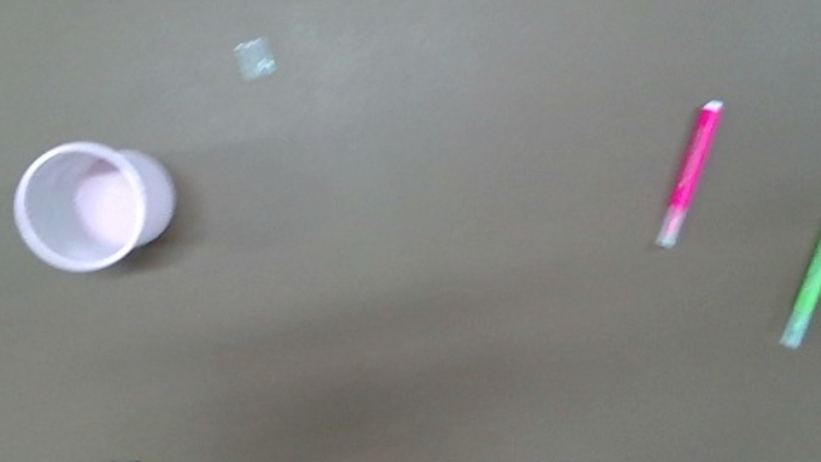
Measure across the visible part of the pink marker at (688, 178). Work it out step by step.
Real span ≈ 13.6 cm
Opposite edges: (665, 247), (715, 100)
Apparent span = sqrt((715 - 665)^2 + (247 - 100)^2) = 155 px
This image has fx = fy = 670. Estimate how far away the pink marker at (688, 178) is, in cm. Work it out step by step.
Depth = focal length * real span / apparent span = 670 * 13.6 / 155 = 58.8 cm
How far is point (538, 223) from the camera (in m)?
0.589
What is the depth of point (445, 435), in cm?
60.5
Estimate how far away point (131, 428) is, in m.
0.586
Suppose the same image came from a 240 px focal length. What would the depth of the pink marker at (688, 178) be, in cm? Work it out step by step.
Depth = focal length * real span / apparent span = 240 * 13.6 / 155 = 21.1 cm
